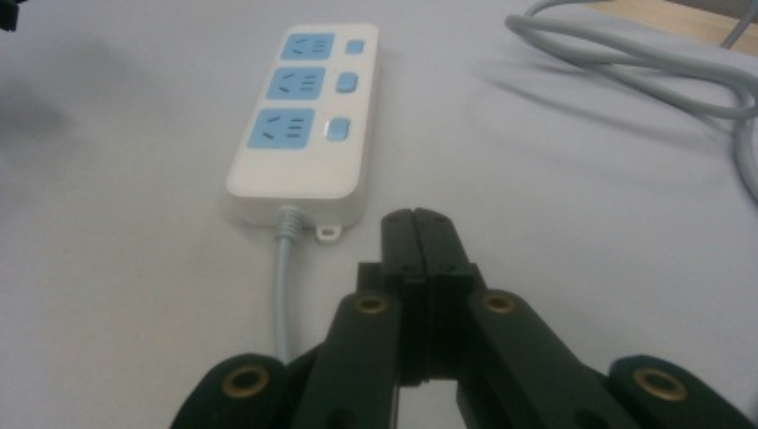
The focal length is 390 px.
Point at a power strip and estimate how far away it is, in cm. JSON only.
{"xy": [299, 165], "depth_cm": 20.7}
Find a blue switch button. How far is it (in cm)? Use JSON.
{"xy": [338, 129], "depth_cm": 22.2}
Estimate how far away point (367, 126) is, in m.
0.23
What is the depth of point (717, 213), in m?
0.21
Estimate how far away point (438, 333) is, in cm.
8.1
